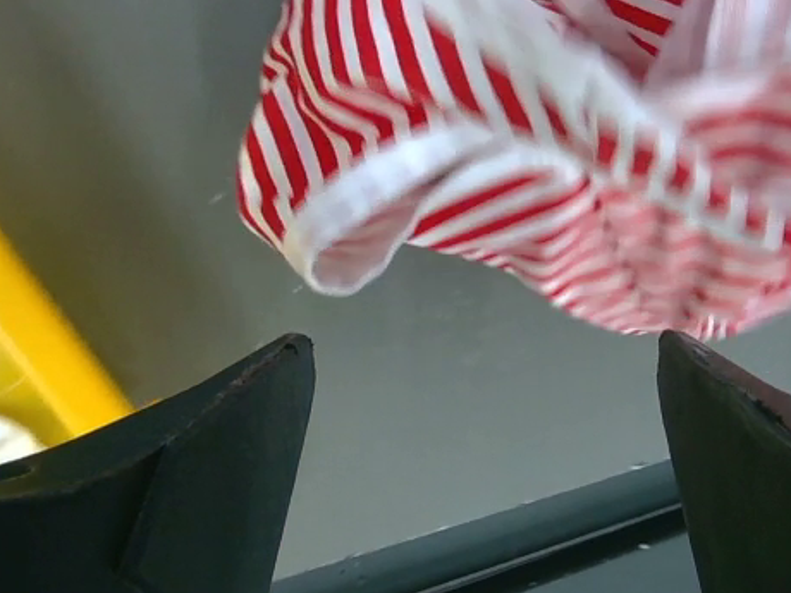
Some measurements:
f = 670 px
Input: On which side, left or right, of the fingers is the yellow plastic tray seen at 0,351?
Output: Left, judging by the image.
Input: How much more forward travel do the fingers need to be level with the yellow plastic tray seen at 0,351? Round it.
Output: The yellow plastic tray seen at 0,351: 2 centimetres.
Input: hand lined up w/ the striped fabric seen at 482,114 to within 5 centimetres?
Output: Yes
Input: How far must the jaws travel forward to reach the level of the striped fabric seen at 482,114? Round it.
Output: 4 centimetres ahead.
